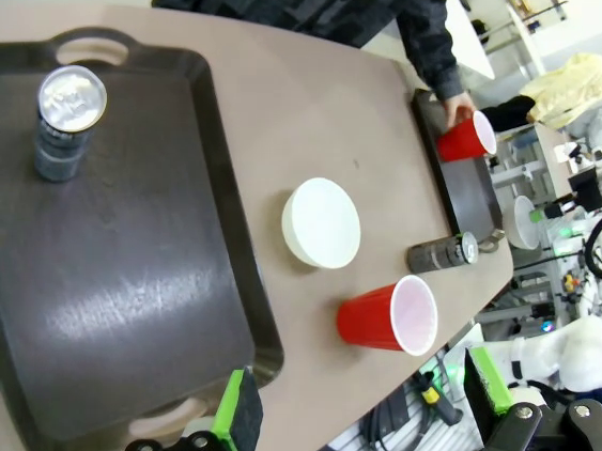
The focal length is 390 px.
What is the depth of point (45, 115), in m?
0.197
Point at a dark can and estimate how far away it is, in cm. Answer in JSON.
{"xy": [72, 94], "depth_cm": 21.3}
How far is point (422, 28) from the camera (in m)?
0.719
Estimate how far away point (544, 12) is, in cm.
318.0
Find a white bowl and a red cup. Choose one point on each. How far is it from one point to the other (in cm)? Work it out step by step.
White bowl: at (322, 228), depth ≈ 45.9 cm
Red cup: at (376, 325), depth ≈ 44.2 cm
Difference across the image ≈ 13.0 cm
Depth difference = 45.9 - 44.2 = 1.7 cm
Distance = √(difference across the image² + depth difference²) = √(13.0² + 1.7²) = 13.1 cm
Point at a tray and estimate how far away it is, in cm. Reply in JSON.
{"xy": [134, 302], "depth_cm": 31.8}
